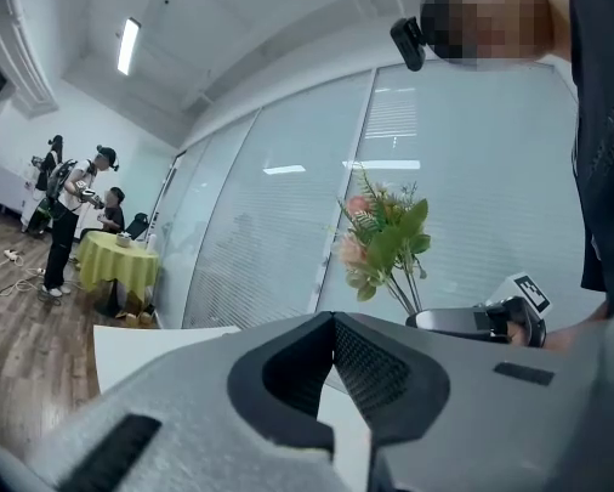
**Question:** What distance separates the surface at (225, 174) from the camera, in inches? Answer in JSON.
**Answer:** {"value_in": 54.0}

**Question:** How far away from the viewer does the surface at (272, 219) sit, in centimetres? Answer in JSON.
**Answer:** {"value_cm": 90.4}

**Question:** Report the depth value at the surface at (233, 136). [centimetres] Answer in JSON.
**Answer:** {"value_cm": 151.9}

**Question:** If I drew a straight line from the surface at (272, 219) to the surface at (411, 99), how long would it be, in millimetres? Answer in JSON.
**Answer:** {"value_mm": 896}

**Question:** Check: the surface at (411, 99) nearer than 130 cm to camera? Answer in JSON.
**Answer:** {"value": true}

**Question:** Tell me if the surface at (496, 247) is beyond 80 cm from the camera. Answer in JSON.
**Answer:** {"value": false}

